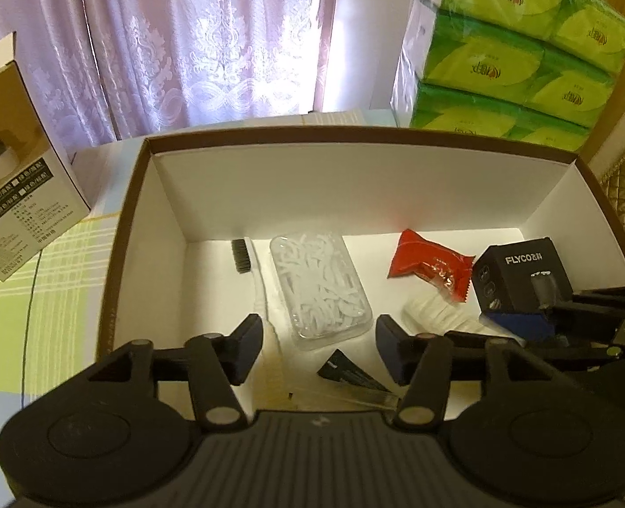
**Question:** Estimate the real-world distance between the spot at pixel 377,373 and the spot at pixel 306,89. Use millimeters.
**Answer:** Straight line: 1182 mm.

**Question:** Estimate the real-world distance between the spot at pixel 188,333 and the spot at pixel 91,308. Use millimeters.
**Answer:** Straight line: 96 mm.

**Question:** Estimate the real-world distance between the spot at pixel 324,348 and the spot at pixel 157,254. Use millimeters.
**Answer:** Straight line: 134 mm.

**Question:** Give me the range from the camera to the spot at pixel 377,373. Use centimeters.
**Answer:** Somewhere near 22.7 cm.

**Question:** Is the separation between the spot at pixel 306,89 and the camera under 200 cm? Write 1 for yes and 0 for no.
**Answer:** 1

